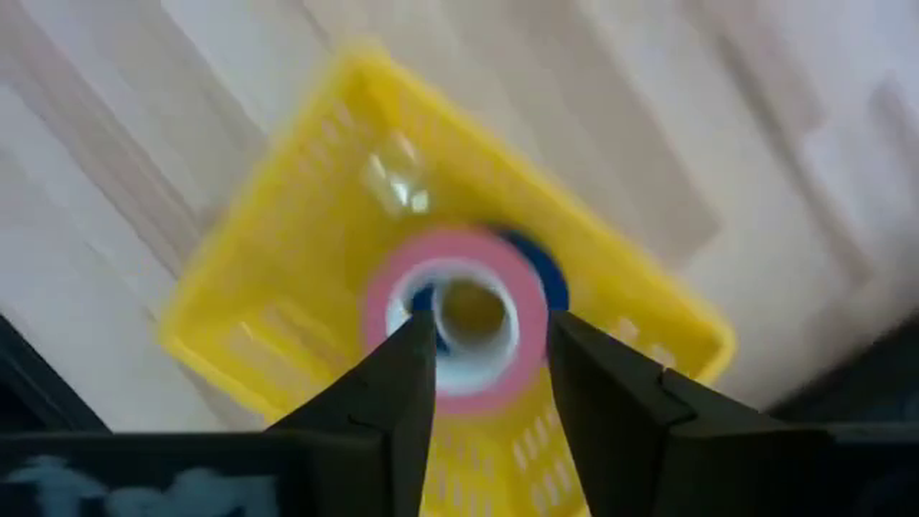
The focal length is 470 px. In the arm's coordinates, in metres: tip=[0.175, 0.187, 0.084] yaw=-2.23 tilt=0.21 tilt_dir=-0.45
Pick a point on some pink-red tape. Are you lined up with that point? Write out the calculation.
Pink-red tape: pixel (457, 312)
Spot straight below the gripper: (493, 282)
Offset right in the picture ≈ -0.014 m
Offset up in the picture ≈ -0.018 m
Picture right, in the arm's axes = (cos(yaw), sin(yaw)) = (cos(-2.23), sin(-2.23)) = (-0.612, -0.790)
Picture up, in the arm's axes = (-sin(yaw), cos(yaw)) = (0.790, -0.612)
Move = offset right × picture right + offset up × picture up = -0.014 × (-0.612, -0.790) + (-0.018) × (0.790, -0.612) = (-0.006, 0.022) m
Goal = tip + move = (0.175, 0.187) + (-0.006, 0.022) = (0.169, 0.209) m
Distance to move = √((-0.006)² + 0.022²) = 0.023 m
Lined up (within 0.02 m)? 0.023 ≥ 0.02, so no
